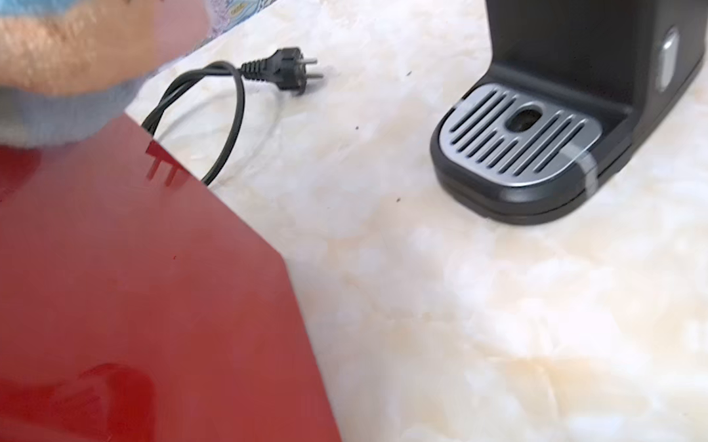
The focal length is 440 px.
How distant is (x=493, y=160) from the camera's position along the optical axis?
0.262 meters

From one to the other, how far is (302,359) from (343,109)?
9.41 inches

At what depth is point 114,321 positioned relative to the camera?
0.138m

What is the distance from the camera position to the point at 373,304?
0.865 feet

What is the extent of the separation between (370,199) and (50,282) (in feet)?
0.710

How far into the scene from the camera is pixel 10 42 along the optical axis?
0.364 feet

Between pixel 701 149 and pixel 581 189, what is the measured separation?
78 mm

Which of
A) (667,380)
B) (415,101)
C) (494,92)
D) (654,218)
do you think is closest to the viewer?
(667,380)

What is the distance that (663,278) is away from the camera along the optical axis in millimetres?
193

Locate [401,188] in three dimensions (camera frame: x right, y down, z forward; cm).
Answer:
(3.6, -2.1, 31.7)

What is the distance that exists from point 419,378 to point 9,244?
16.4 centimetres

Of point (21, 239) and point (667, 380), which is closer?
point (21, 239)

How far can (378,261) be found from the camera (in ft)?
0.931

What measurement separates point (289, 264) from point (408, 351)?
0.115 meters

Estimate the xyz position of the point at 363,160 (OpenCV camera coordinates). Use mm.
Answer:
(11, -42, 356)

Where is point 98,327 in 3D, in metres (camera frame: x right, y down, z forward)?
(-0.065, 0.027, 0.131)

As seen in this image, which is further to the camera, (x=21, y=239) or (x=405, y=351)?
(x=405, y=351)

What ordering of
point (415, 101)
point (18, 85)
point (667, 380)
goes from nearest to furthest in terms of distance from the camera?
point (18, 85), point (667, 380), point (415, 101)

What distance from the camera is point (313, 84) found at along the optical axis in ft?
1.525

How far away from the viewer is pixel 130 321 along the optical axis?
0.472ft

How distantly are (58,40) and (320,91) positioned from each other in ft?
1.140

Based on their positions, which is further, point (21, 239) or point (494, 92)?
point (494, 92)

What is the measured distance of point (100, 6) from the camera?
0.114 m
